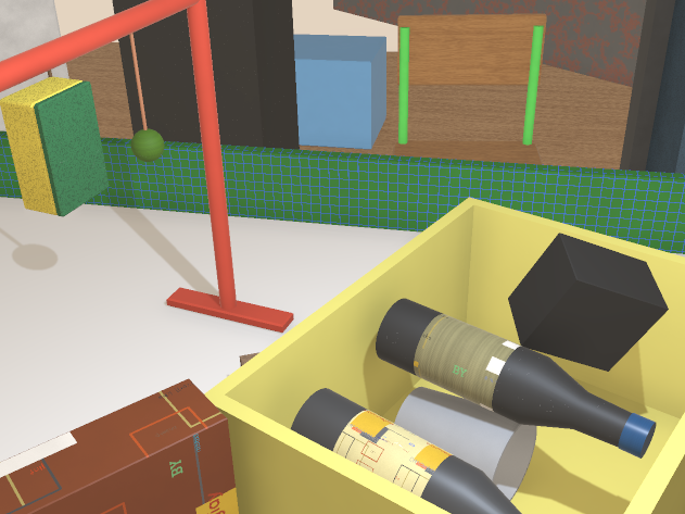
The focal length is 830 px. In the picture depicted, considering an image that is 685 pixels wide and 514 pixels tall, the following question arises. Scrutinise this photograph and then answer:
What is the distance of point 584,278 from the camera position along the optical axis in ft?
2.177

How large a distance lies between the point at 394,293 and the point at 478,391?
0.449 ft

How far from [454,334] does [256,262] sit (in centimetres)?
45.9

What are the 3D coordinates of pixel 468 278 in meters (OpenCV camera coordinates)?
(0.137, 0.024, 0.909)

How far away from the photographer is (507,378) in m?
0.669

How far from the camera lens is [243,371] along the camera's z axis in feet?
2.076

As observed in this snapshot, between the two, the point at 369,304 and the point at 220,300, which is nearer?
the point at 369,304

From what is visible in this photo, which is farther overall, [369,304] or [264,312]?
[264,312]

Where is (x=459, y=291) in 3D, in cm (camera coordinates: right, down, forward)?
(12.6, 3.7, 90.1)

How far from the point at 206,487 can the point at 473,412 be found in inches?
9.87

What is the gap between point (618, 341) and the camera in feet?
2.323

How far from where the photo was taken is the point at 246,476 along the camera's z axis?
61.3 centimetres

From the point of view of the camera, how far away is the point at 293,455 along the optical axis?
1.848ft

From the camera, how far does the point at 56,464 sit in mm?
526

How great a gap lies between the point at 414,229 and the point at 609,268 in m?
0.497

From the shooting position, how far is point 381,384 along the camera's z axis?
0.813 meters
